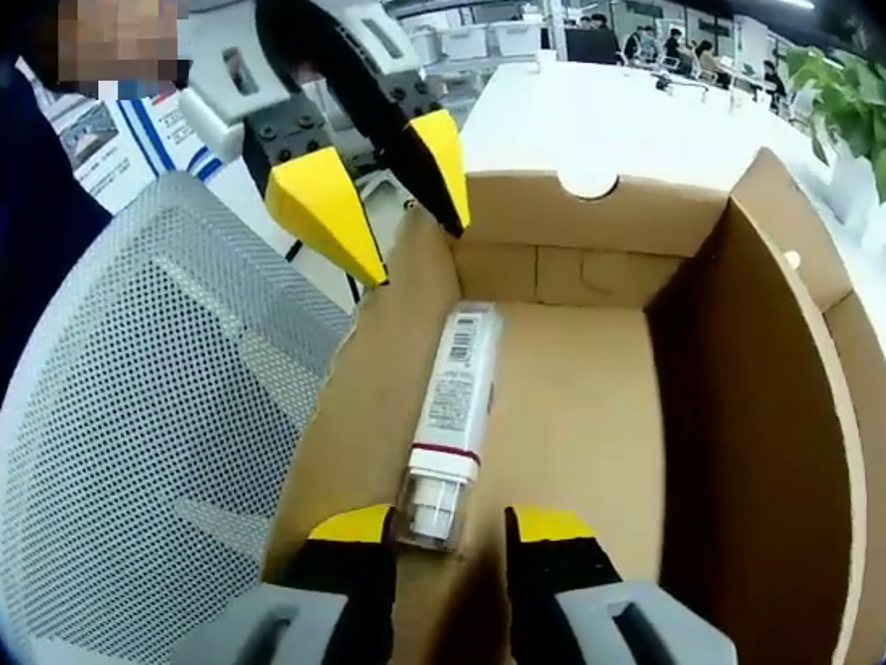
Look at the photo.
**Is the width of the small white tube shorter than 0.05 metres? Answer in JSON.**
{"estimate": true}

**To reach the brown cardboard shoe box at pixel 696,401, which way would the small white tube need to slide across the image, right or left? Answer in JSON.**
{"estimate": "right"}

